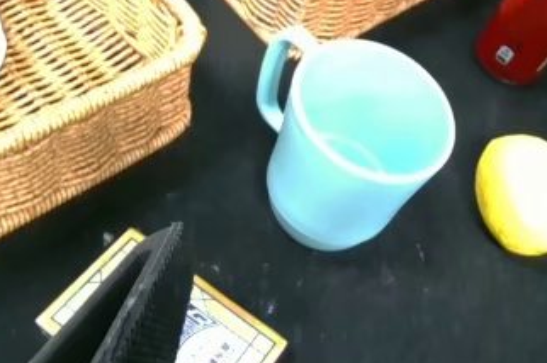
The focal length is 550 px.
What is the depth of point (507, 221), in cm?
33.7
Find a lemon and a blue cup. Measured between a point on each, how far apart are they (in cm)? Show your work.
Lemon: at (532, 189), depth ≈ 32.9 cm
Blue cup: at (362, 124), depth ≈ 30.4 cm
Difference in the image plane ≈ 10.8 cm
Depth difference = 32.9 − 30.4 = 2.5 cm
Distance = √(difference in the image plane² + depth difference²) = √(10.8² + 2.5²) = 11.1 cm
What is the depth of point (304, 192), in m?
0.269
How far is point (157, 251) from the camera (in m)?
0.106
